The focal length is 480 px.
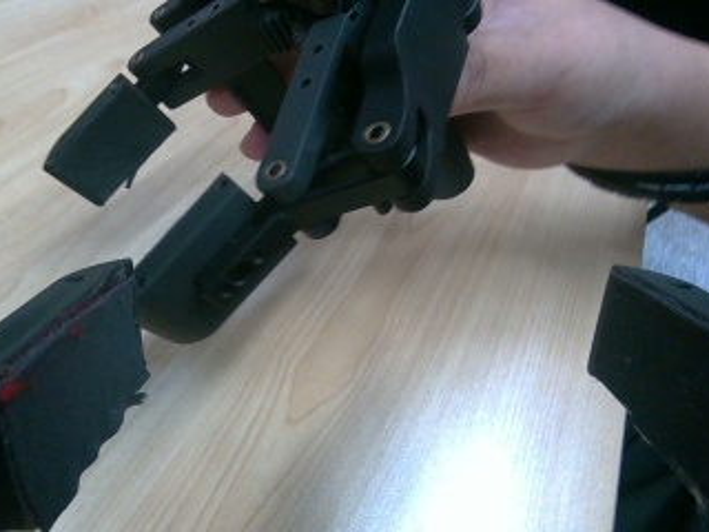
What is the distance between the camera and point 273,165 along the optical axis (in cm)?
9.9

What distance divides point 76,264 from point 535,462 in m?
0.213

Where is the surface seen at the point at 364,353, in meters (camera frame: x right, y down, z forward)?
(0.004, 0.039, 0.213)

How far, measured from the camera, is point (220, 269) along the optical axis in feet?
0.330

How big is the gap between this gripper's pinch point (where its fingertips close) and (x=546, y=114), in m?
0.091

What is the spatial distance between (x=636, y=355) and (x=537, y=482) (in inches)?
5.26

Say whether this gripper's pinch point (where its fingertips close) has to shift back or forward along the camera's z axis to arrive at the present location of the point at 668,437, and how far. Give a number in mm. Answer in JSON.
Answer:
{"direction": "back", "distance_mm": 34}

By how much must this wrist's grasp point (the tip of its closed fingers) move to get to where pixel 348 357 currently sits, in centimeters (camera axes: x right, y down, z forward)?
(-0.4, 3.2, 9.6)

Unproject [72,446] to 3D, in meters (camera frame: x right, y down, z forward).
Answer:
(-0.039, 0.025, 0.063)

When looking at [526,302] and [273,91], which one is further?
[526,302]

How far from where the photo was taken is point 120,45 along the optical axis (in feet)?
1.055

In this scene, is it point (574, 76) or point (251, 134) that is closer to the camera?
point (574, 76)

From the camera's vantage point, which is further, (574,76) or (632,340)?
(574,76)

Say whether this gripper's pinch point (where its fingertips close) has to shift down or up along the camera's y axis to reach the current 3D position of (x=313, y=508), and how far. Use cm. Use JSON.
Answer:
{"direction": "down", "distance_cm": 7.8}

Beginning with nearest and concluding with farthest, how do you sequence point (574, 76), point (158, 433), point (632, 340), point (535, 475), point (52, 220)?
point (632, 340) → point (574, 76) → point (158, 433) → point (535, 475) → point (52, 220)

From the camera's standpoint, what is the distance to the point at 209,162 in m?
0.267

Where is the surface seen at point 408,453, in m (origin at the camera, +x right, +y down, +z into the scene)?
(0.021, 0.073, 0.190)

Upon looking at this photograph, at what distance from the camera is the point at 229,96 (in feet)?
0.569

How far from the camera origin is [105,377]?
71 millimetres

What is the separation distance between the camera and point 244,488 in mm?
166

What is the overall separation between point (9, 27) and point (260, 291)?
0.269 m

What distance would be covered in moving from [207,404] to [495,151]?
0.476 feet

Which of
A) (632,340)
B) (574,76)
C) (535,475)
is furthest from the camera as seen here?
(535,475)

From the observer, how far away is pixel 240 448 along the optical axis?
0.174 meters

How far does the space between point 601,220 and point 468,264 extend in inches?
4.49

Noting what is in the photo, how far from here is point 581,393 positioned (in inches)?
8.97

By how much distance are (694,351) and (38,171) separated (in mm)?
272
